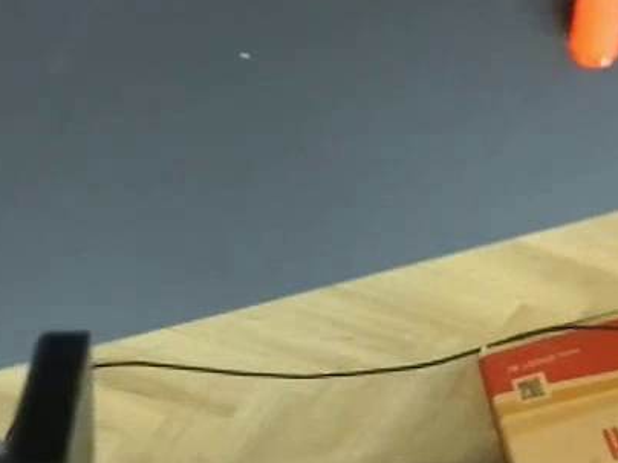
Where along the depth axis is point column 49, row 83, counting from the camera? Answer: Depth: 42.3 centimetres.
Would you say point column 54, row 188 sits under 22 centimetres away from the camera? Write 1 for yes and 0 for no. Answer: 0
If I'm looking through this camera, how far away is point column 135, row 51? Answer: That's 41.9 centimetres.
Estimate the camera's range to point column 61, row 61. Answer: I'd estimate 41.8 centimetres.
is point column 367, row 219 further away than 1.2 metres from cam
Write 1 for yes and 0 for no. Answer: 0
